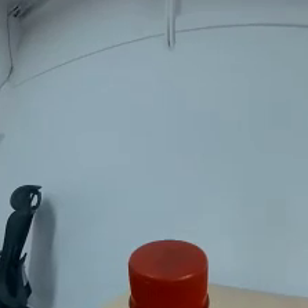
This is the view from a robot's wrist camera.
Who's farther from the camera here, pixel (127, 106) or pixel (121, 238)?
Pixel (127, 106).
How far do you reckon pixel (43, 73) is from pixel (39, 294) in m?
1.83 m.
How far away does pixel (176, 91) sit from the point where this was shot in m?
1.16 m.
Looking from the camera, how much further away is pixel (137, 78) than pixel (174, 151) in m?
0.21 m.
